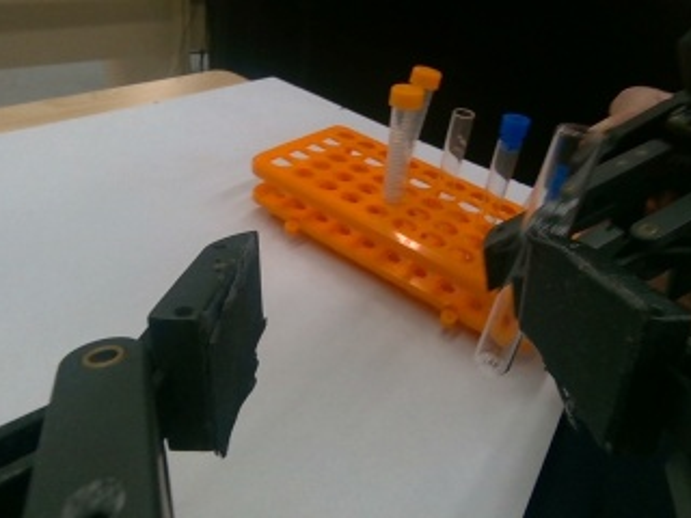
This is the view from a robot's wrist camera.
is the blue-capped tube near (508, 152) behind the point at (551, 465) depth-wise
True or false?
true
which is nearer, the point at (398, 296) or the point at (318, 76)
the point at (398, 296)
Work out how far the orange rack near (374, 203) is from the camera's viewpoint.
approximately 33.9 cm
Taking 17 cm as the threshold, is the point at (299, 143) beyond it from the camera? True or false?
true
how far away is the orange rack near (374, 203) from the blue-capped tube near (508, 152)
approximately 9.7 cm
